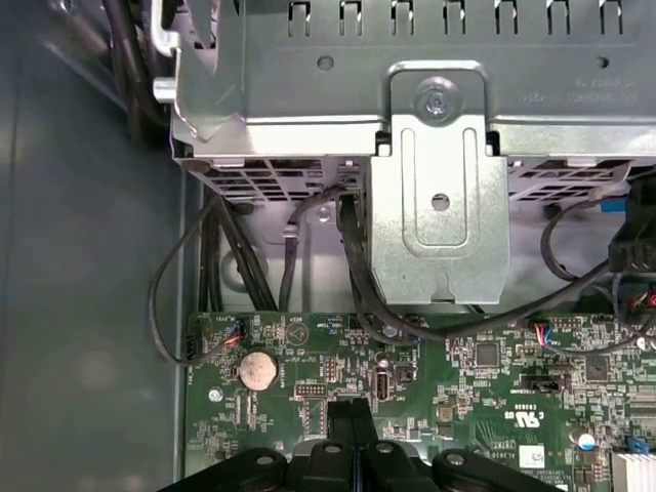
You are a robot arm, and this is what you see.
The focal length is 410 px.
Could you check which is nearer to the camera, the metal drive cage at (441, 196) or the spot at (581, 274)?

the metal drive cage at (441, 196)

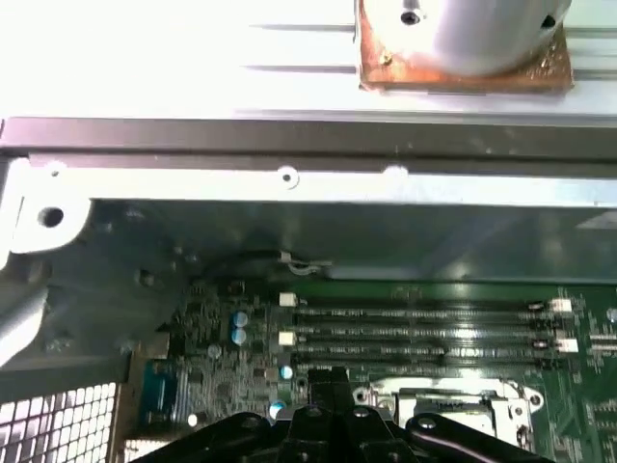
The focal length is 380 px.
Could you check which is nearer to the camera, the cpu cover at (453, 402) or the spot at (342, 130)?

the spot at (342, 130)

